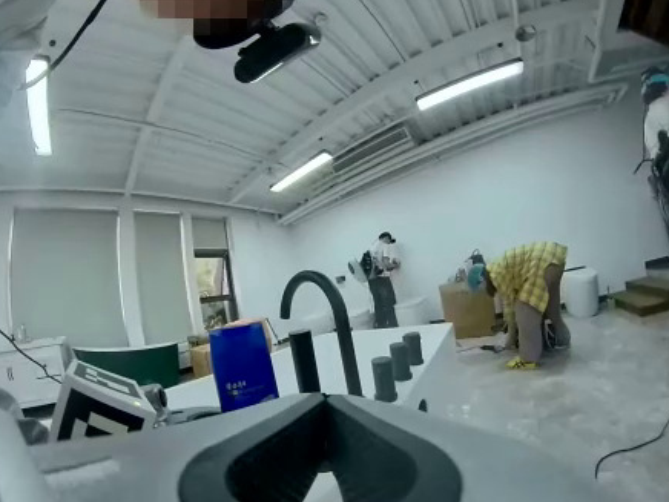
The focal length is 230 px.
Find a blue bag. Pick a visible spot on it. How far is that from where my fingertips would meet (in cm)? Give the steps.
Where the fingertips would meet: pixel (312, 393), depth ≈ 10.7 cm
Blue bag: pixel (244, 364), depth ≈ 20.3 cm
Forward = object depth - fingertip depth = 20.3 - 10.7 = 9.6 cm
Right of the fingertips ≈ -6.9 cm
Down from the fingertips ≈ 2.2 cm
Straight-line distance = sqrt(forward^2 + right^2 + down^2) = sqrt(9.6^2 + (-6.9)^2 + 2.2^2) = 12.0 cm
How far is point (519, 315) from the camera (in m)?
1.349
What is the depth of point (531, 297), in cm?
124.9
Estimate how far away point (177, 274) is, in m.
3.347
